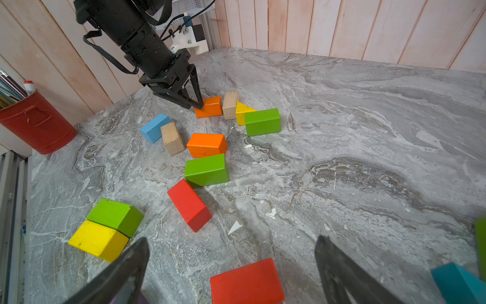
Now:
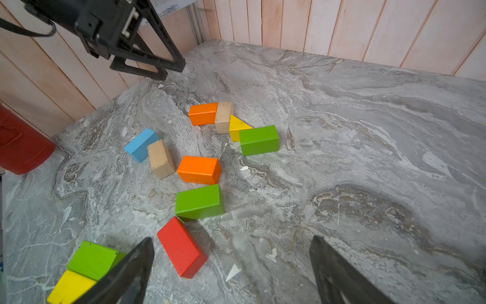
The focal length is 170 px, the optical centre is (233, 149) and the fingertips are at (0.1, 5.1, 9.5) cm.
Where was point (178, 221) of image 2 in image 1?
[186, 183]
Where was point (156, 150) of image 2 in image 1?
[169, 130]
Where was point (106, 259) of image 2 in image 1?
[121, 211]
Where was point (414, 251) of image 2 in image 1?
[405, 209]
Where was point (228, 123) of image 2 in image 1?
[235, 108]
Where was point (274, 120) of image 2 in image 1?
[277, 108]
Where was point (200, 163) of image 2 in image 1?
[208, 138]
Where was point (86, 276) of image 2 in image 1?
[103, 224]
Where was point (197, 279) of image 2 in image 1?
[202, 232]
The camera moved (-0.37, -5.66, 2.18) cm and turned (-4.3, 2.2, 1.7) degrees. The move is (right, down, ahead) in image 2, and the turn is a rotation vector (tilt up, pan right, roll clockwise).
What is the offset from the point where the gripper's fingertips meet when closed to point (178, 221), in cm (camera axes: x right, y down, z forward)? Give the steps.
Same point in image 1: (186, 183)
Lens distortion: small
Corrected for the turn = (186, 183) rotated by (4.3, -2.2, -1.7) degrees = (180, 172)
Parallax in y = 172 − 221 = -49 px
Pixels from centre = 172 − 149 = 23 px
Depth = (focal length × move down − pixels from centre × move ahead) / parallax = (170 × (-5.66) − 23 × 2.18) / (-49) = (-962.2 − 50.14) / (-49) = -1012.34 / (-49) = 20.7 cm
Right of the camera ≈ -6.6 cm
Down from the camera ≈ 8.1 cm
From the fingertips = (right, down, depth) − fingertips = (-6.6, 8.1, 20.7) − (0.1, 5.1, 9.5) = (-6.7, 3.0, 11.2) cm
Is that point where the fingertips would close? no
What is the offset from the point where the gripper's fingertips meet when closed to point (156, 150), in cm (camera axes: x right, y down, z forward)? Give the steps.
Same point in image 1: (169, 130)
Lens distortion: small
Corrected for the turn = (169, 130) rotated by (4.3, -2.2, -1.7) degrees = (160, 119)
Parallax in y = 119 − 150 = -31 px
Pixels from centre = 119 − 149 = -30 px
Depth = (focal length × move down − pixels from centre × move ahead) / parallax = (170 × (-5.66) − (-30) × 2.18) / (-31) = (-962.2 − (-65.4)) / (-31) = -896.8 / (-31) = 28.9 cm
Right of the camera = (x − centre x) × depth / focal length = (156 − 233) × 28.9 / 170 = -13.1 cm
Down from the camera = (y − centre y) × depth / focal length = (150 − 149) × 28.9 / 170 = 0.2 cm
From the fingertips = (right, down, depth) − fingertips = (-13.1, 0.2, 28.9) − (0.1, 5.1, 9.5) = (-13.2, -4.9, 19.4) cm
Is that point where the fingertips would close? no
